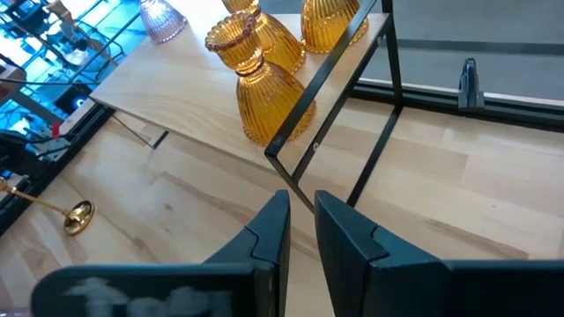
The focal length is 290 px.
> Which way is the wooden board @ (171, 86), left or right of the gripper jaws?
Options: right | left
left
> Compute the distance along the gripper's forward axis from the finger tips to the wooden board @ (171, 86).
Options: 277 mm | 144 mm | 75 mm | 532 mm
277 mm
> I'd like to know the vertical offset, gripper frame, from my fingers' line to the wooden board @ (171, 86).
10 mm up
